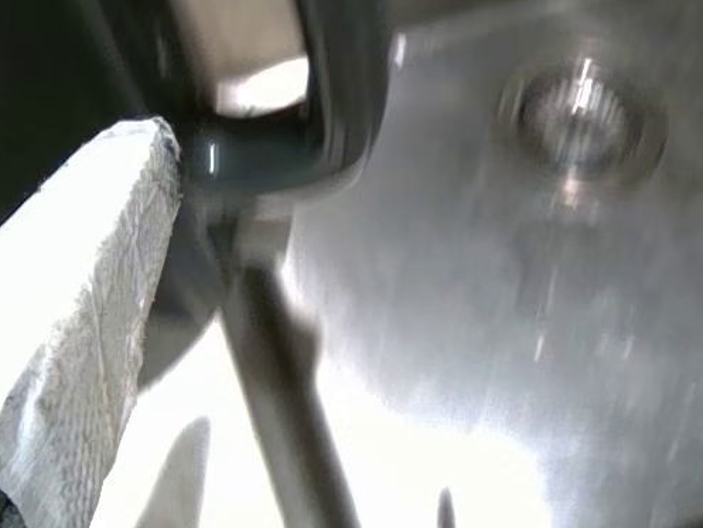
The image puts the spot at pixel 451,123 at a depth of sixty-one centimetres.
The segment joining the spot at pixel 596,197 and the spot at pixel 488,450 has a length of eighteen centimetres.
Between the spot at pixel 637,31 and the spot at pixel 488,450, the object deeper in the scene is the spot at pixel 637,31.
Looking through the camera, the spot at pixel 309,419 is about fifty-three centimetres away.
The depth at the spot at pixel 596,197 is fifty-nine centimetres.
The spot at pixel 679,453 lies at roughly fifty-two centimetres from the camera.
